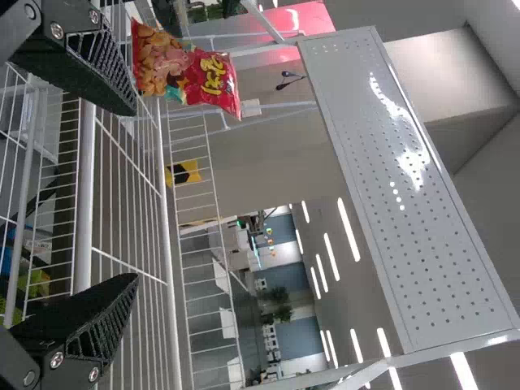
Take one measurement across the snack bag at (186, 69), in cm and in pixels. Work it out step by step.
Actual size ~ 20.4 cm
Endpoints: (133, 56), (236, 81)
Apparent size = sqrt((236 - 133)**2 + (81 - 56)**2) = 106 px
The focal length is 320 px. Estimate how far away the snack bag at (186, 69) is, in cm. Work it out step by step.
Distance = focal length * actual size / apparent size = 320 * 20.4 / 106 = 61.6 cm
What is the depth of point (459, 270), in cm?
52.7
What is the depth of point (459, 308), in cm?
50.3
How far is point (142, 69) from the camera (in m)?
0.59
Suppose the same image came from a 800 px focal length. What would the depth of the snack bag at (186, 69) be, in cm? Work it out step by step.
Distance = focal length * actual size / apparent size = 800 * 20.4 / 106 = 154.0 cm
